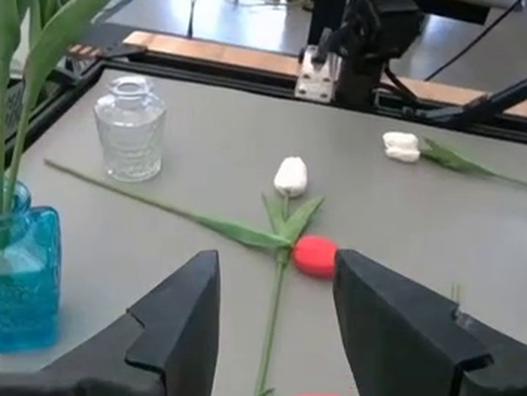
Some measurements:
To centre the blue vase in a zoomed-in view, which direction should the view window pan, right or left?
Left.

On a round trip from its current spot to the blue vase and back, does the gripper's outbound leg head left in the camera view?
Yes.

